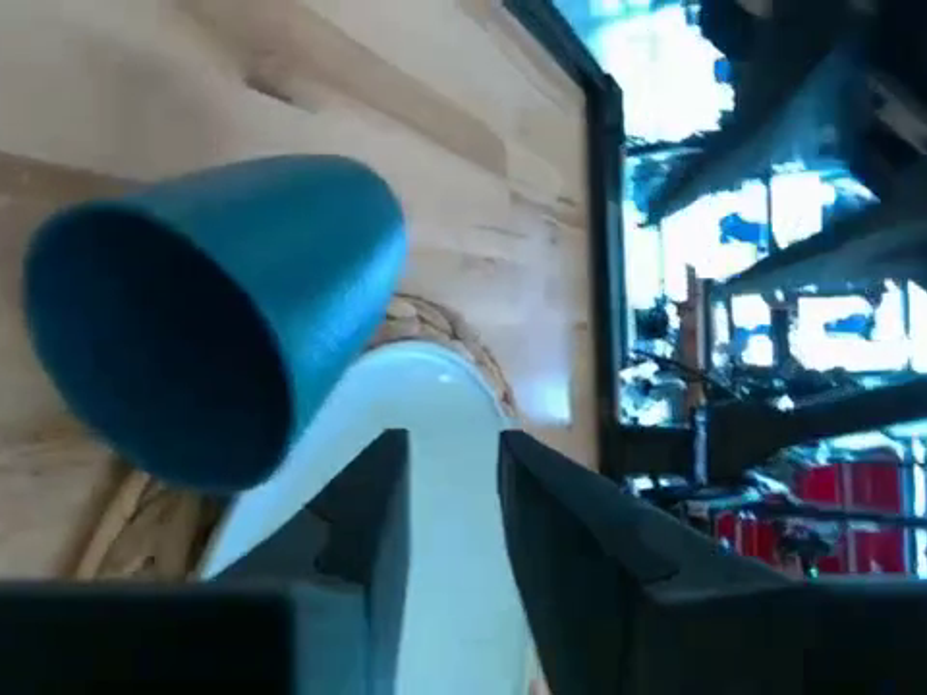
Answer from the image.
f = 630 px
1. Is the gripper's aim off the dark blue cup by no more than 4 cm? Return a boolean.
false
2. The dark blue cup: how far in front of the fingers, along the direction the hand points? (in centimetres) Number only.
5.5
